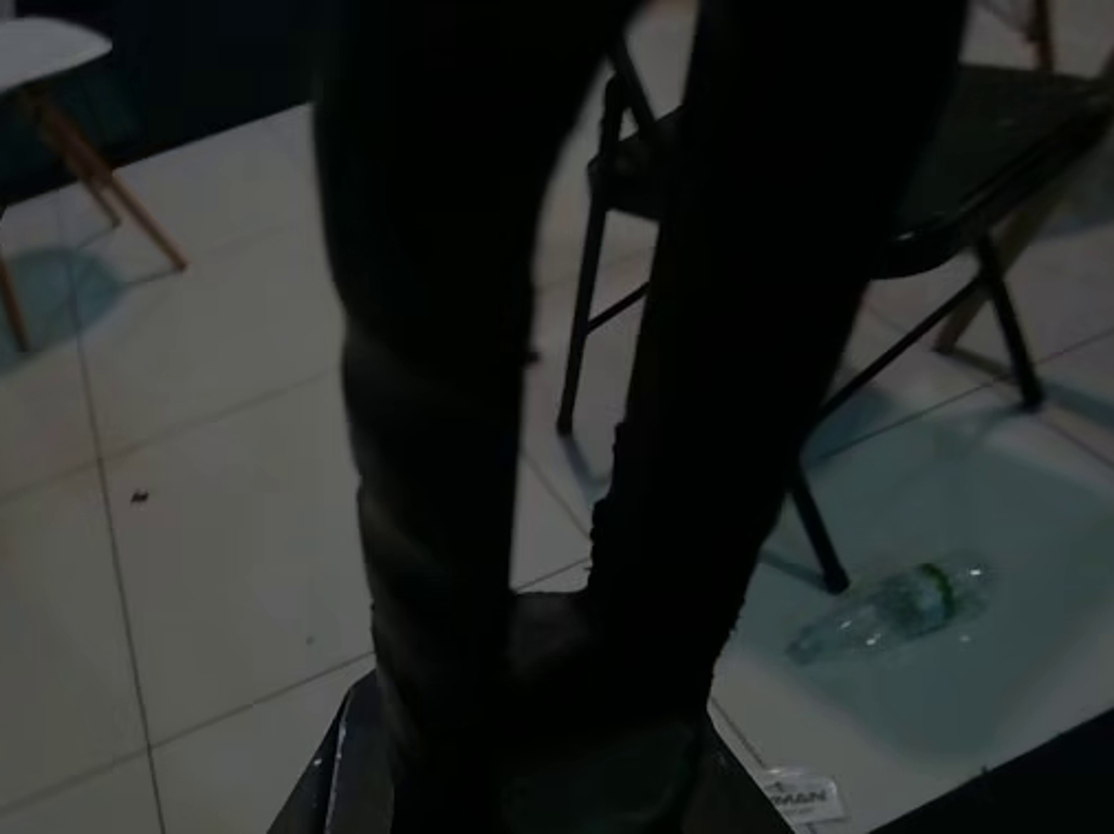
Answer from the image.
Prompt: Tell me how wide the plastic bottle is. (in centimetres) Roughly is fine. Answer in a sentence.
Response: Edge to edge, the plastic bottle spans 7cm.

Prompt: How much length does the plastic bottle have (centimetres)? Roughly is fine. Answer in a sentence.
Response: The longest measurement of the plastic bottle is around 22cm.

